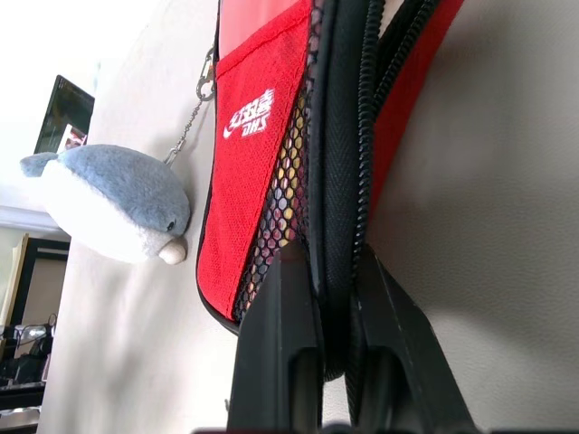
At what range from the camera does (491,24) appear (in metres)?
0.104

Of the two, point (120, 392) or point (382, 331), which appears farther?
point (120, 392)

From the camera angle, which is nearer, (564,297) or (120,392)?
(564,297)

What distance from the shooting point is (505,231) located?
9.3 cm

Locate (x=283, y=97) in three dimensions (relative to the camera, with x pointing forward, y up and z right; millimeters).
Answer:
(126, 42, 0)

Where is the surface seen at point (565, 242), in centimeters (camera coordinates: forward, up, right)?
(8.3, -0.6, 6.6)

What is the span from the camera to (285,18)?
13.8 centimetres

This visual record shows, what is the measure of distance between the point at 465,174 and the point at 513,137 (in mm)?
15

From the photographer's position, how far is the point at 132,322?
11.93 inches

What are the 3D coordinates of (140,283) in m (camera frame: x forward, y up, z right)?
(0.304, -0.057, -0.123)

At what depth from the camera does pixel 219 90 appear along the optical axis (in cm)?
18.0

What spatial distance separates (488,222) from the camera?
9.6 cm

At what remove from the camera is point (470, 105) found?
10.5 centimetres

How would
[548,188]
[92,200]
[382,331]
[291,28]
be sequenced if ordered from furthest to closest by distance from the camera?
[92,200] → [291,28] → [548,188] → [382,331]

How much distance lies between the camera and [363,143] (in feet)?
0.224

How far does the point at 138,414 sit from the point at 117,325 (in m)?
0.098

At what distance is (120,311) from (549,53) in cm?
35.2

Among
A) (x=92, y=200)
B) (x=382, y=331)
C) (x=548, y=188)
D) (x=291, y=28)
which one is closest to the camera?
(x=382, y=331)

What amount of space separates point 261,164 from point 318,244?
64 mm

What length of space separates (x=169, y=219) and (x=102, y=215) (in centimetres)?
4.1

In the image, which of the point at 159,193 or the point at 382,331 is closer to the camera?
the point at 382,331

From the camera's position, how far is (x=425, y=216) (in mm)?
109
